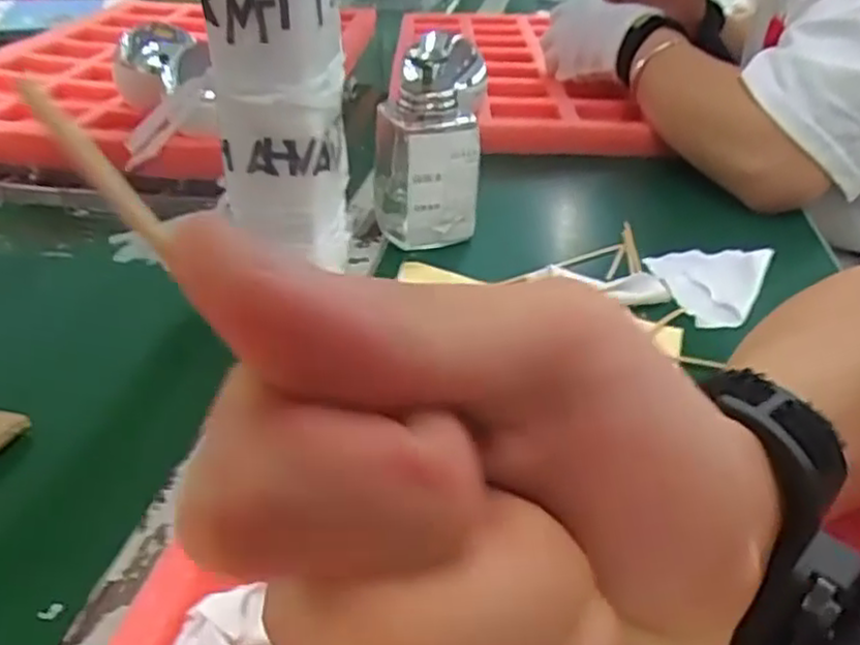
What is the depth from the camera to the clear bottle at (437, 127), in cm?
48.3
